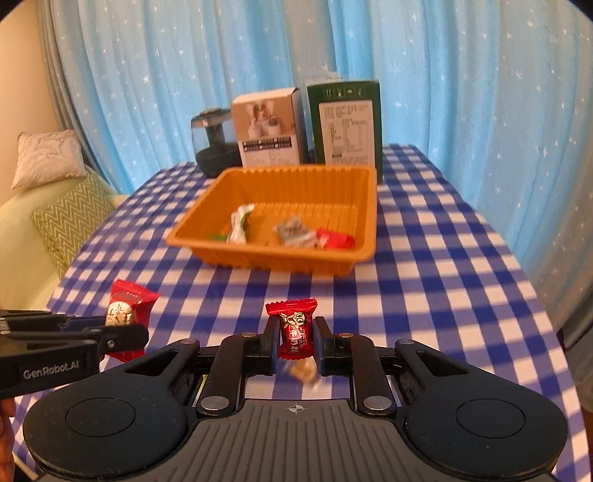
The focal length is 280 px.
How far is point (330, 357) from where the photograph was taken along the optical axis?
0.294 feet

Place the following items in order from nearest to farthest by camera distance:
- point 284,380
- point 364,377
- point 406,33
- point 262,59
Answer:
point 364,377, point 284,380, point 406,33, point 262,59

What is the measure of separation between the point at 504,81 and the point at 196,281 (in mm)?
877

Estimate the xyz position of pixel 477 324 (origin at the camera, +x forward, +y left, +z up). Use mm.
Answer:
(259, -205, -78)

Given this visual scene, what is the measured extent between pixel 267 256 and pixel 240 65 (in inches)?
28.34

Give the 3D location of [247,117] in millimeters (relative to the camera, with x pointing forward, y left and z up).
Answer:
(530, 105, 295)

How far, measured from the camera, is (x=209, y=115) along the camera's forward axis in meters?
0.580

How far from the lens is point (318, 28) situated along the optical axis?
20.66 inches

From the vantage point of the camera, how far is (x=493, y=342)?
23.7cm

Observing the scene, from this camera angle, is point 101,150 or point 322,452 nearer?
point 322,452

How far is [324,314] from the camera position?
311 mm

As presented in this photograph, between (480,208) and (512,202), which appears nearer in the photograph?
(512,202)

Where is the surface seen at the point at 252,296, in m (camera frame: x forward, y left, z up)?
(0.345, 0.056, -0.051)

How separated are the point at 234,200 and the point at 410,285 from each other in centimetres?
33.8

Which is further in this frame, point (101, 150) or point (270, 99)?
point (101, 150)

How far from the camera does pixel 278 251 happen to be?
0.308 metres

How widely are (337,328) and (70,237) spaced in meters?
1.275

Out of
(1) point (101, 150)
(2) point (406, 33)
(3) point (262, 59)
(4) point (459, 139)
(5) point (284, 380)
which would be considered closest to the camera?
(5) point (284, 380)

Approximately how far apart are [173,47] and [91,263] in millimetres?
804

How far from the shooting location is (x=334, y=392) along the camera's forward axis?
0.237 m

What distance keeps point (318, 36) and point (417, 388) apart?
76.7cm

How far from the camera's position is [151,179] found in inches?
29.80

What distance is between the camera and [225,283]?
0.369m
